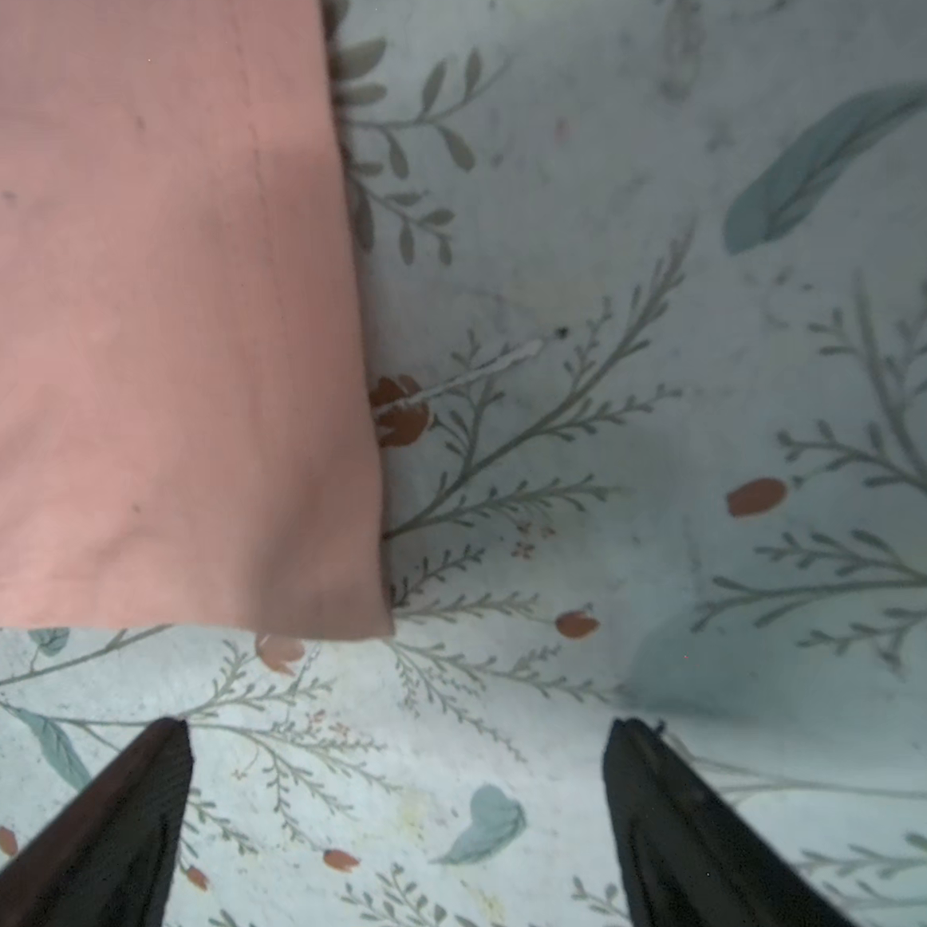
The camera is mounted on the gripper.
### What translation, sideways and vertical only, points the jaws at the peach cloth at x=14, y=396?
0.077 m to the left, then 0.046 m up

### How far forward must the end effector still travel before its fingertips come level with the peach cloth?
0.041 m

